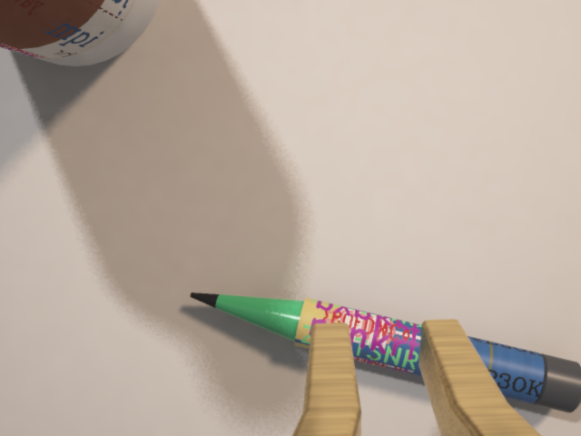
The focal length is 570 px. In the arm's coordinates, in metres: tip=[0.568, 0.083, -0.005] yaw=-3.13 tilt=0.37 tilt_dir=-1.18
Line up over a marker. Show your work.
Marker: at (404, 345)
Where the gripper would land: (382, 270)
Error right in the picture: about 0.007 m
Error up in the picture: about -0.020 m
Picture right, in the arm's axes = (cos(yaw), sin(yaw)) = (cos(-3.13), sin(-3.13)) = (-1.000, -0.012)
Picture up, in the arm's axes = (-sin(yaw), cos(yaw)) = (0.012, -1.000)
Move = error right * picture right + error up * picture up = 0.007 * (-1.000, -0.012) + (-0.020) * (0.012, -1.000) = (-0.007, 0.020) m
Target = tip + move = (0.568, 0.083) + (-0.007, 0.020) = (0.561, 0.103) m
Distance to move = sqrt((-0.007)^2 + 0.020^2) = 0.021 m
Lined up to begin with (within 0.02 m)? 0.021 >= 0.02, so no
